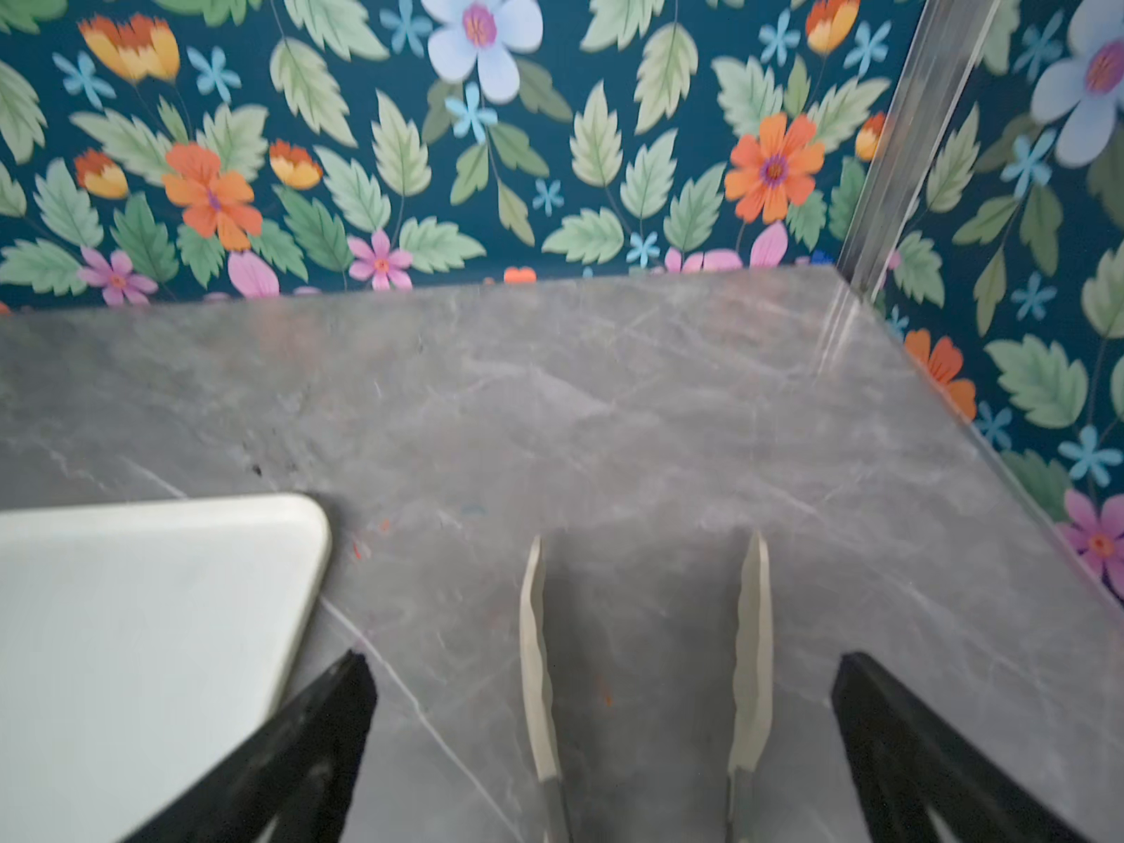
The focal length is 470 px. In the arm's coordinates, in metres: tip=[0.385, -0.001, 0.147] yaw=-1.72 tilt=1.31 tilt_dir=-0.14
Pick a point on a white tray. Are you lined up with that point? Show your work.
White tray: pixel (98, 634)
Spot straight below the gripper: (608, 819)
Offset right in the image ≈ -0.239 m
Offset up in the image ≈ 0.066 m
Image right, in the arm's axes = (cos(yaw), sin(yaw)) = (cos(-1.72), sin(-1.72)) = (-0.149, -0.989)
Image up, in the arm's axes = (-sin(yaw), cos(yaw)) = (0.989, -0.149)
Move = offset right × image right + offset up × image up = -0.239 × (-0.149, -0.989) + 0.066 × (0.989, -0.149) = (0.101, 0.227) m
New position = tip + move = (0.385, -0.001) + (0.101, 0.227) = (0.486, 0.226) m
Length of the move = √(0.101² + 0.227²) = 0.248 m
Lined up (within 0.02 m)? 0.248 ≥ 0.02, so no
